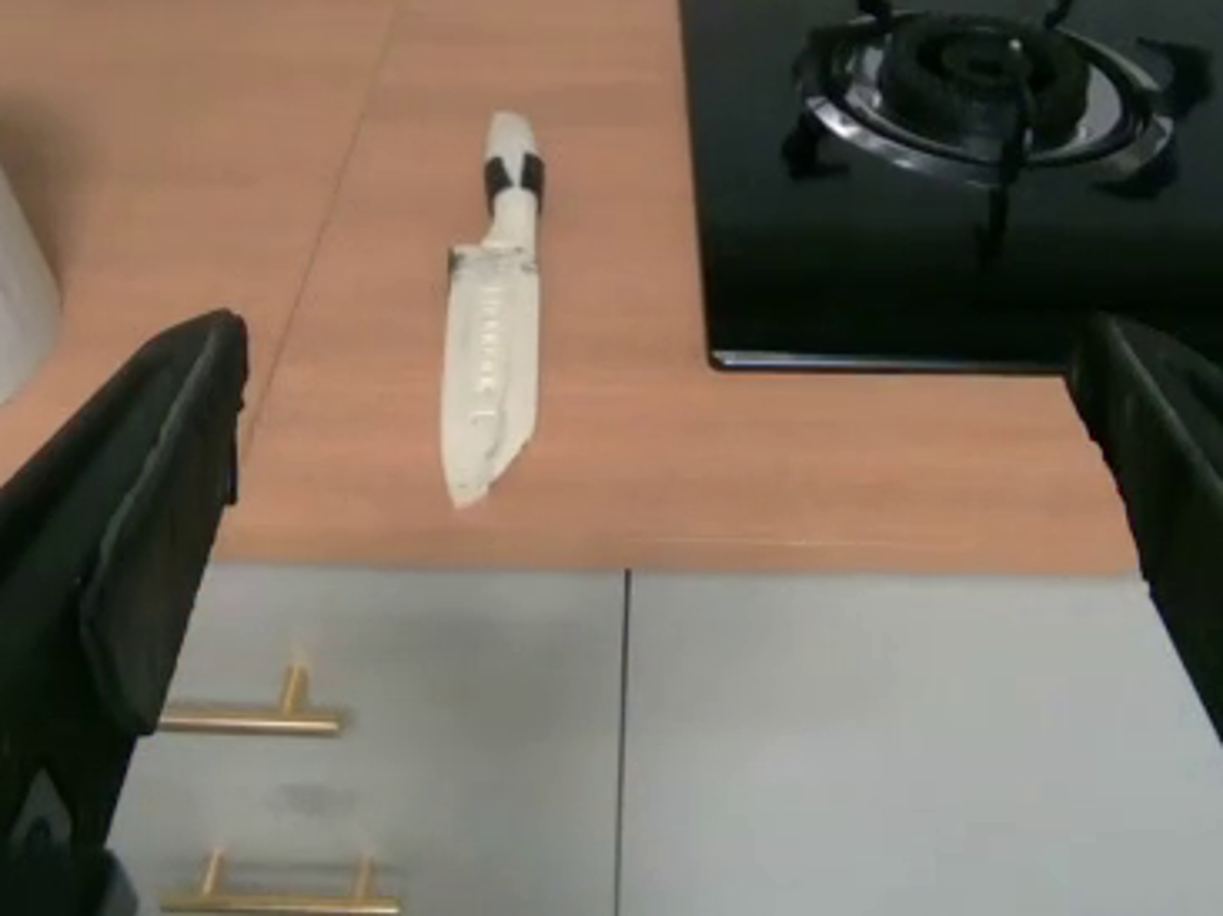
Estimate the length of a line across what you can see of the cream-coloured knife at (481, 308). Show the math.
Physical size ≈ 4.2 cm
Endpoints: (445, 307), (538, 312)
Size in the image = √((538 - 445)² + (312 - 307)²) = 93 px
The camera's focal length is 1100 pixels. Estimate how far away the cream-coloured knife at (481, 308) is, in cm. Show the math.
Depth = focal length × physical size / size in the image = 1100 × 4.2 / 93 = 49.7 cm
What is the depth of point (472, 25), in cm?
72.6
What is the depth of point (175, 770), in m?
0.58
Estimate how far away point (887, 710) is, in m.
0.51
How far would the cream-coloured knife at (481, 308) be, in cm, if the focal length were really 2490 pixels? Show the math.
Depth = focal length × physical size / size in the image = 2490 × 4.2 / 93 = 112.5 cm
